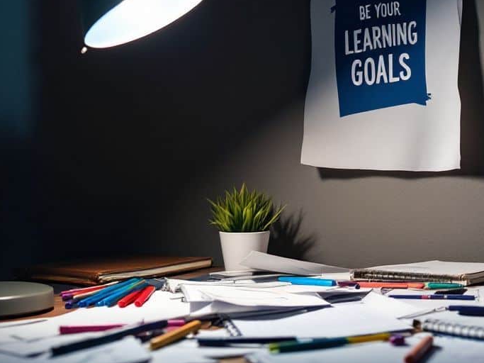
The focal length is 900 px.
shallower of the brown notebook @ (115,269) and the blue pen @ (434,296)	The blue pen.
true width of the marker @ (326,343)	1.1 centimeters.
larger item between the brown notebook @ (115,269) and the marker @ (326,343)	The brown notebook.
